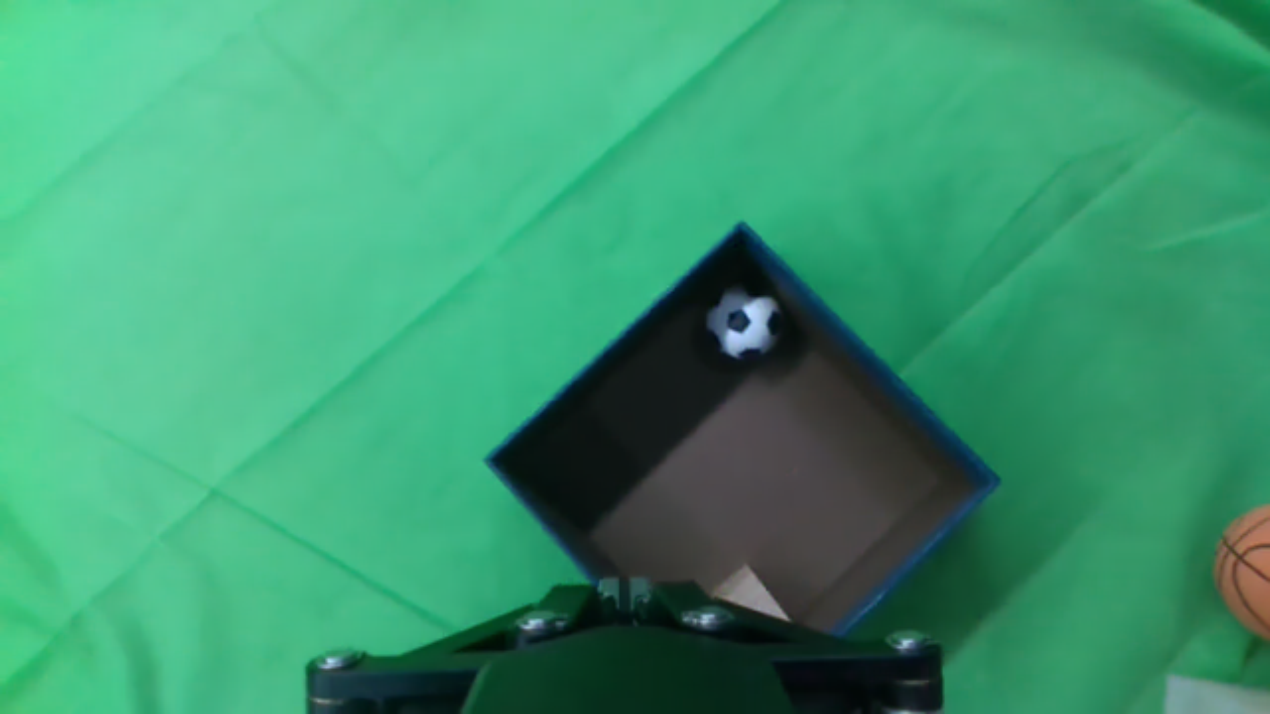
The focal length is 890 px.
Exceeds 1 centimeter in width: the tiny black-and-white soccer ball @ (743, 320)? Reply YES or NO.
YES
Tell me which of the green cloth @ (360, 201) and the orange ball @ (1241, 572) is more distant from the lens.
green cloth
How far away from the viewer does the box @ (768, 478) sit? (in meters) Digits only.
0.424
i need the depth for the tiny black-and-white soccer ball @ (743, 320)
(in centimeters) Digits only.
39.8
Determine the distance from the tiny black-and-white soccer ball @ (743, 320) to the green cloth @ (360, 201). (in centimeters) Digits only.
20.8
